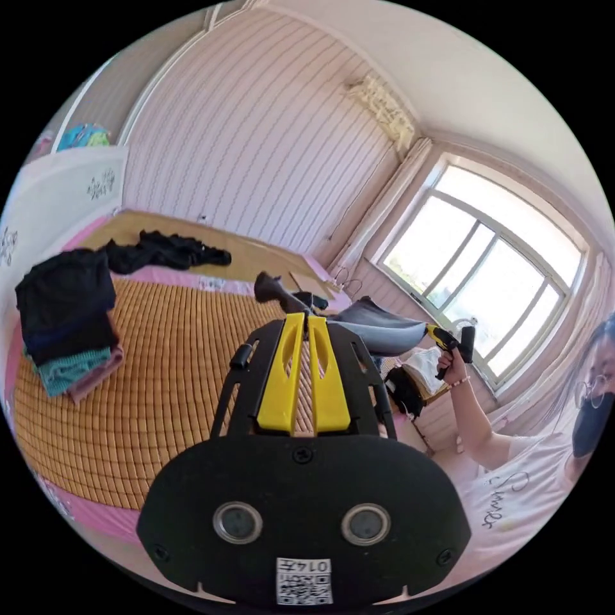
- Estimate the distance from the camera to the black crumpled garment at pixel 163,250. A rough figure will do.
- 0.8 meters
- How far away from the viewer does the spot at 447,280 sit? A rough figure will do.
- 1.8 meters
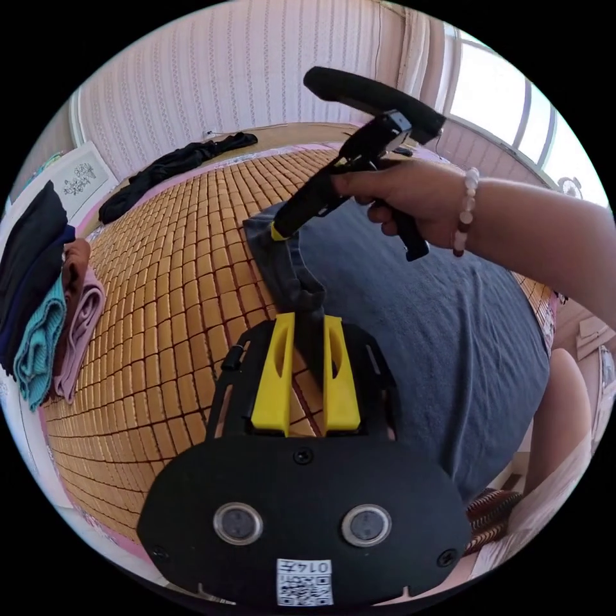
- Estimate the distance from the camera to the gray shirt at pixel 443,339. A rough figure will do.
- 0.2 meters
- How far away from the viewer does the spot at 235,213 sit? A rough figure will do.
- 0.3 meters
